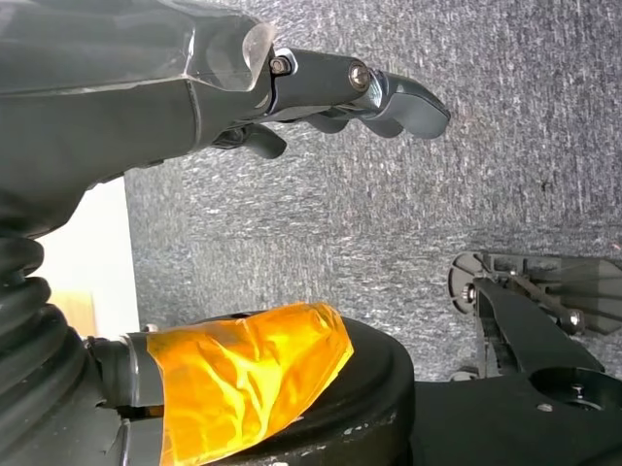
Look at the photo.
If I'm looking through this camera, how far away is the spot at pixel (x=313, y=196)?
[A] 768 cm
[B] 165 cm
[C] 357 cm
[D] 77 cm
D
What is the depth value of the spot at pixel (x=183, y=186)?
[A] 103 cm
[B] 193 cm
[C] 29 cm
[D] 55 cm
A
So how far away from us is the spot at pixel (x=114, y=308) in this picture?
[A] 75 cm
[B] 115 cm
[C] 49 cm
B
